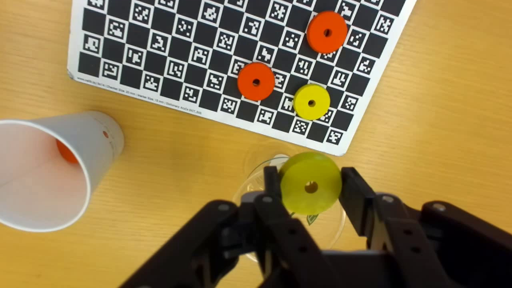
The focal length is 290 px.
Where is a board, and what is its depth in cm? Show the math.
Location: (160, 68)
Endpoints: (71, 77), (380, 77)
Size in the image = 380 - 71 = 309 px
Actual size ≈ 30.8 cm
Depth = focal length · actual size / size in the image = 290 · 30.8 / 309 = 28.9 cm
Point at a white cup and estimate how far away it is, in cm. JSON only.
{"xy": [94, 133], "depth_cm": 25.3}
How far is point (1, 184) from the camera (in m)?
0.23
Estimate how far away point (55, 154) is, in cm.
29.3
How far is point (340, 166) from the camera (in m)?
0.34
